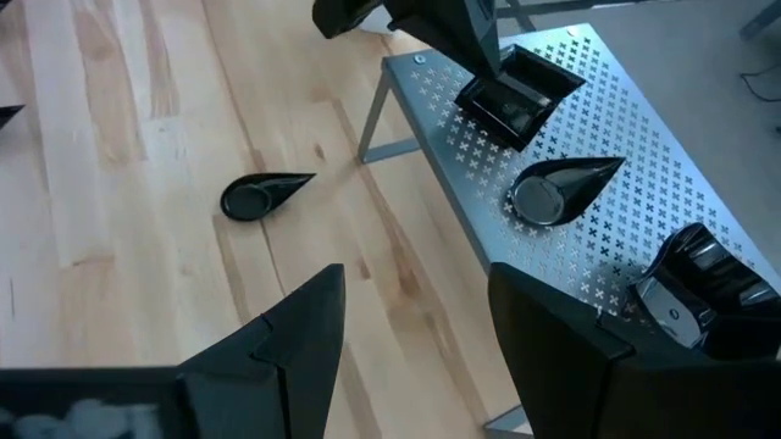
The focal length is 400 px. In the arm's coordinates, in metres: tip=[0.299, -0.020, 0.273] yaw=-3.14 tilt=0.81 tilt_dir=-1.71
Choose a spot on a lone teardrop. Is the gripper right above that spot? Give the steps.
Lone teardrop: at (262, 196)
Where the gripper would land: (352, 366)
Offset right in the picture ≈ -0.099 m
Offset up in the picture ≈ 0.157 m
Picture right, in the arm's axes = (cos(yaw), sin(yaw)) = (cos(-3.14), sin(-3.14)) = (-1.000, -0.002)
Picture up, in the arm's axes = (-sin(yaw), cos(yaw)) = (0.002, -1.000)
Move = offset right × picture right + offset up × picture up = -0.099 × (-1.000, -0.002) + 0.157 × (0.002, -1.000) = (0.099, -0.157) m
Target = tip + move = (0.299, -0.020) + (0.099, -0.157) = (0.398, -0.177) m
Length of the move = √(0.099² + (-0.157)²) = 0.186 m
Lined up (within 0.02 m)? 0.186 ≥ 0.02, so no
